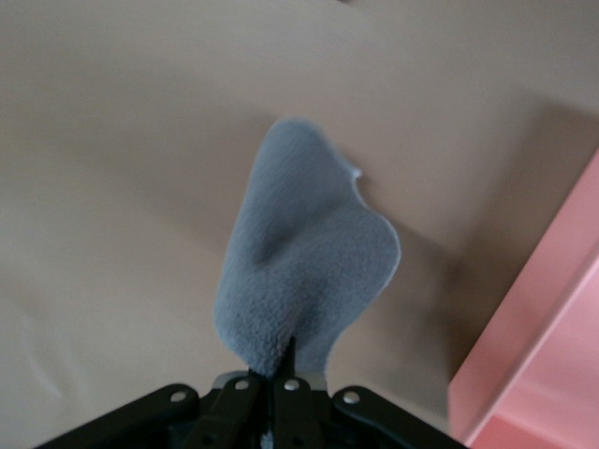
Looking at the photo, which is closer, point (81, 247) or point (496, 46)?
point (496, 46)

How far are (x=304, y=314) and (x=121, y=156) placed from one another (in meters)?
0.352

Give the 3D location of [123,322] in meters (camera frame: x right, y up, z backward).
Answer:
(-0.243, -0.131, -0.489)

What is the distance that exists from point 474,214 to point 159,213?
0.340 metres

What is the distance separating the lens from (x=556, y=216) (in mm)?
314

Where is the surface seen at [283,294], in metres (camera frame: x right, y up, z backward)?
(-0.008, -0.029, -0.157)

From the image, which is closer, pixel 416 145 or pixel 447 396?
pixel 416 145

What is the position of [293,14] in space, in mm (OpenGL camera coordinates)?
(-8, 193, -327)

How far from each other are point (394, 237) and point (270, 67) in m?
0.225

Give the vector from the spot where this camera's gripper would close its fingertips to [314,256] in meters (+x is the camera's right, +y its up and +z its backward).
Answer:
(0.017, 0.045, -0.013)

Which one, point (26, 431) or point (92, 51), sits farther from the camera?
point (26, 431)

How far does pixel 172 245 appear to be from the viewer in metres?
0.432

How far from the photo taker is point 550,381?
35.9 centimetres

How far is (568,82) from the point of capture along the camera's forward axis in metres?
0.289

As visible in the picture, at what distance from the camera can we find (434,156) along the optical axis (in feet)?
1.083

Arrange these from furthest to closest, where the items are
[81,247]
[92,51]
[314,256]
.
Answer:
[81,247], [92,51], [314,256]

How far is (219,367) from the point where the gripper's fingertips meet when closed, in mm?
340

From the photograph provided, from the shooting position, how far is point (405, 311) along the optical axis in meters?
0.380

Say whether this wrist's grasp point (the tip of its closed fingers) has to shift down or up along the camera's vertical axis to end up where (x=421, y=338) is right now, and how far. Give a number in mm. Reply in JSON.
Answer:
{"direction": "down", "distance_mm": 59}

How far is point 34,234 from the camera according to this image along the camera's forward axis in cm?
48.5

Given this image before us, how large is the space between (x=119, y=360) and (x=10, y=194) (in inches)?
10.57

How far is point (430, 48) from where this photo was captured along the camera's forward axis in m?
0.307

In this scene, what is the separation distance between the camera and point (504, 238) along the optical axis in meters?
0.334

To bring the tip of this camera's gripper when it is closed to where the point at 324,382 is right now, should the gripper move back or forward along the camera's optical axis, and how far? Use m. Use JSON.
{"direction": "back", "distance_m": 0.036}

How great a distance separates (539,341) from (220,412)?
0.799 ft

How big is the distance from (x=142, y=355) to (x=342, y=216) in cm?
42.4

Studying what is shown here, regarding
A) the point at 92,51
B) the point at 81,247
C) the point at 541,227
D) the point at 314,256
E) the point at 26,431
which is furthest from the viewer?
the point at 26,431
